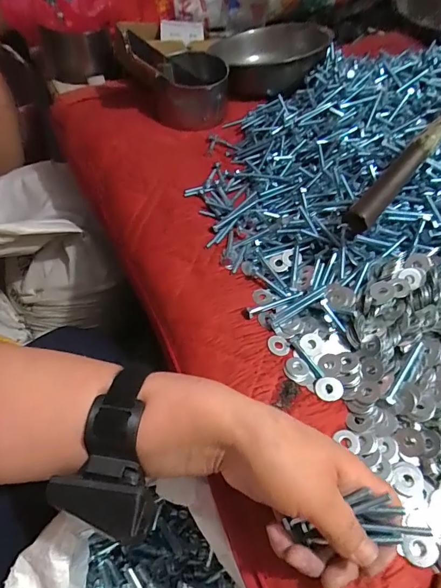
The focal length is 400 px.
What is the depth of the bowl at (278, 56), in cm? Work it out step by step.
Edges: (217, 56), (329, 28)
Physical size ~ 21.5 cm
Size in pixels = sqrt((329 - 217)**2 + (56 - 28)**2) = 115 px
Depth = focal length * physical size / size in pixels = 400 * 21.5 / 115 = 74.8 cm
